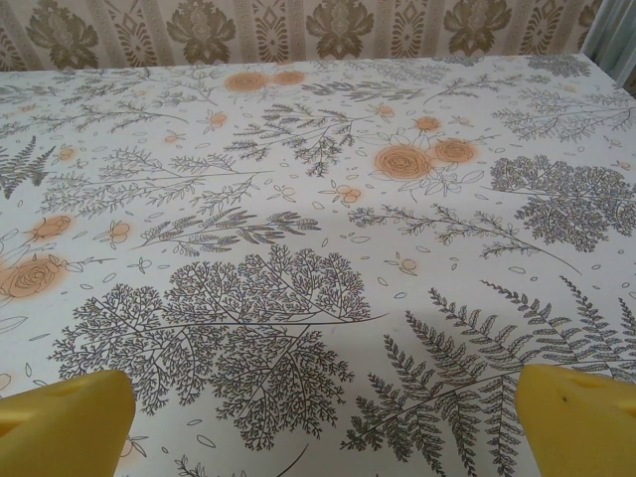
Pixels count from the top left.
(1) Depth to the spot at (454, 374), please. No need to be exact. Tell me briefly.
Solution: Somewhere near 174 mm.
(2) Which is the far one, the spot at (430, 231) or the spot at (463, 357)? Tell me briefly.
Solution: The spot at (430, 231), I'd say.
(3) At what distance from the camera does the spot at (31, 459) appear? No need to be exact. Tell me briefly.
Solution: It's roughly 63 mm from the lens.
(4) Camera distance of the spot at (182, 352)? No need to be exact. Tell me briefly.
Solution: Maybe 184 mm.
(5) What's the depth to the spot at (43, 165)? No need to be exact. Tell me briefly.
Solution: Somewhere near 285 mm.
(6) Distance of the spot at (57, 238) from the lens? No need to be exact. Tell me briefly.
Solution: Looks like 235 mm.
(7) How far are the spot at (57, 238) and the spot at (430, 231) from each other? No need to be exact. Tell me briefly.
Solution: ~227 mm
